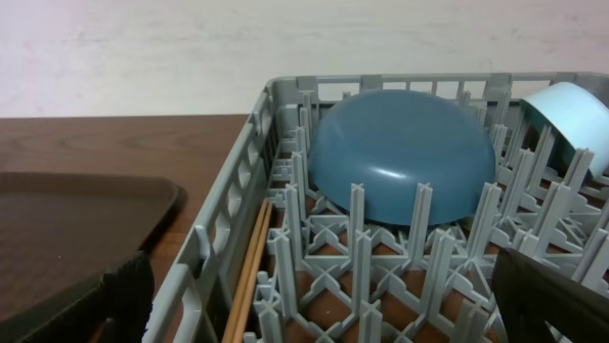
> Relative to the gripper, how far over to the left or right is the light-blue bowl at (399,139) in centimetres? A rough figure will do.
right by 7 cm
> If the end effector travels 40 cm straight along where it's pointed, does it stop short of the white cup at (563,105)?
no
> How much distance separates the camera from the thin wooden stick at (237,301) in centimetres? A rough figure will do.
25 cm
